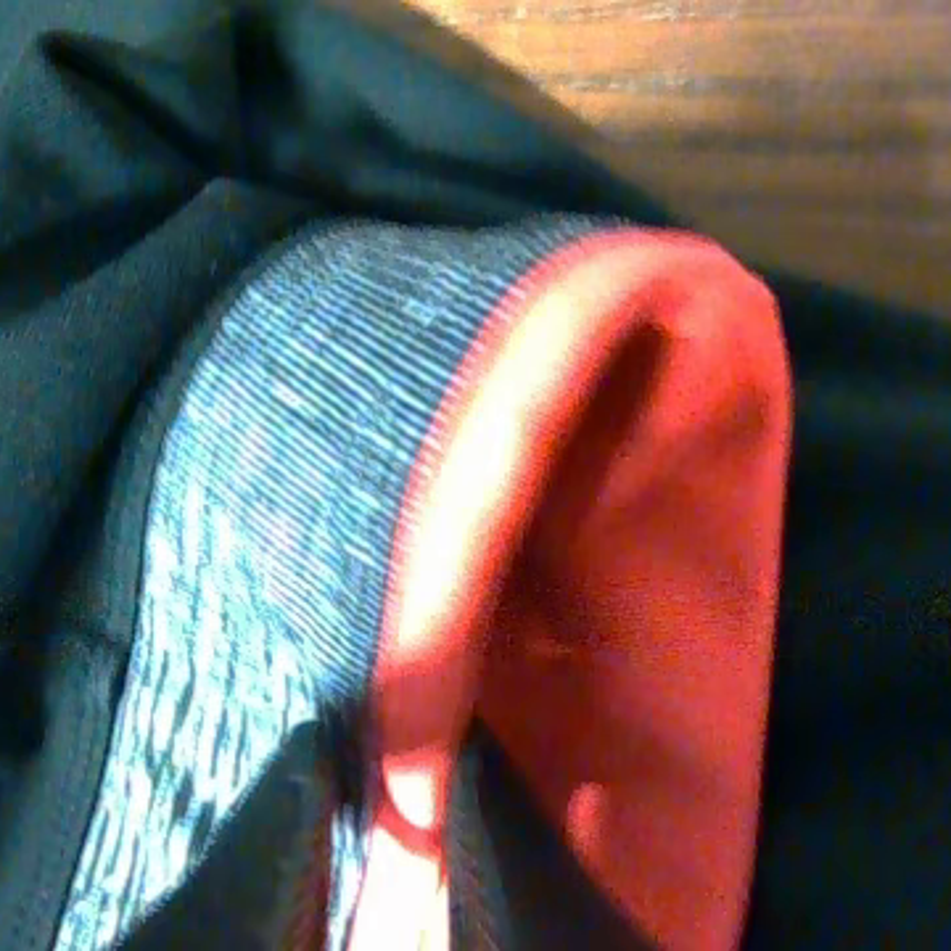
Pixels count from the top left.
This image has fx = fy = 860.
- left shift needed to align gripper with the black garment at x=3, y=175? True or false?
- True
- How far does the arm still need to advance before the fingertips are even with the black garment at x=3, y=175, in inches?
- Roughly 2 in.
